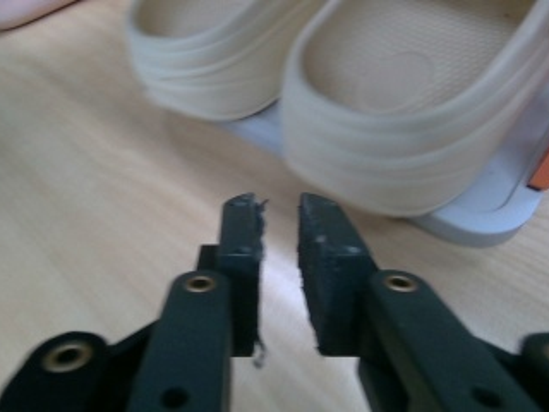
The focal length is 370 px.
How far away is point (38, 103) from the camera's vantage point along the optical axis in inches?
10.15

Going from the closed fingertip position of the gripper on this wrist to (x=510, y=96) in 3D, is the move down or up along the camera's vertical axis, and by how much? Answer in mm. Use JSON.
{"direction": "up", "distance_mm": 43}

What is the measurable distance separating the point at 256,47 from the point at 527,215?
13.3 centimetres

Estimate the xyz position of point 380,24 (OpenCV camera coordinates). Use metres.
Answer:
(0.047, -0.082, 0.172)

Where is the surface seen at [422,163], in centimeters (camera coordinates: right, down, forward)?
(5.0, -1.4, 12.9)

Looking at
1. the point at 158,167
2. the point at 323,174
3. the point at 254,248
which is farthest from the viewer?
the point at 158,167

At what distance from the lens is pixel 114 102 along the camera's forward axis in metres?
0.245

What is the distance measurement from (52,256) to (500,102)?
21.0 cm

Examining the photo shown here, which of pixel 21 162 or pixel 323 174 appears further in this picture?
pixel 21 162

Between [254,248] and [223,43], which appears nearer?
[254,248]

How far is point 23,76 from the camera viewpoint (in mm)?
279

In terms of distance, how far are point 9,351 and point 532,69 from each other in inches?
9.67

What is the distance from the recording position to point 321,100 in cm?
12.9

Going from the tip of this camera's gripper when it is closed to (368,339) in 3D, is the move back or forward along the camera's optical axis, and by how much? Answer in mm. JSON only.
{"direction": "back", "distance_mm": 36}

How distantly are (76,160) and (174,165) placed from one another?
6.7 cm

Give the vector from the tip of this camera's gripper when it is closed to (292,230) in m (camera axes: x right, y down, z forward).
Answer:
(0.007, 0.005, 0.064)

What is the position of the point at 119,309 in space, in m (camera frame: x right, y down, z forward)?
(-0.072, 0.048, 0.168)

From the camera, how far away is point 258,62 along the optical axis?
0.175 m

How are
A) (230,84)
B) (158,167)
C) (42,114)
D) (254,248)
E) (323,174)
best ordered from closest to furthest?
(254,248) < (323,174) < (230,84) < (158,167) < (42,114)

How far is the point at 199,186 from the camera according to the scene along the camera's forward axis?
198 millimetres

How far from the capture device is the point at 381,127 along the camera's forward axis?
12.2cm

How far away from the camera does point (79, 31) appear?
29.9 cm

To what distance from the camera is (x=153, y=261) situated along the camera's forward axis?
179 millimetres

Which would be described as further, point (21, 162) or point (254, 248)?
point (21, 162)

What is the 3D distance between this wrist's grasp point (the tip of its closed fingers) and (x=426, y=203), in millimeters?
67

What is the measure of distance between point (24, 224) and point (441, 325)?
0.723 ft

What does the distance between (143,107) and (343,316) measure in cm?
20.6
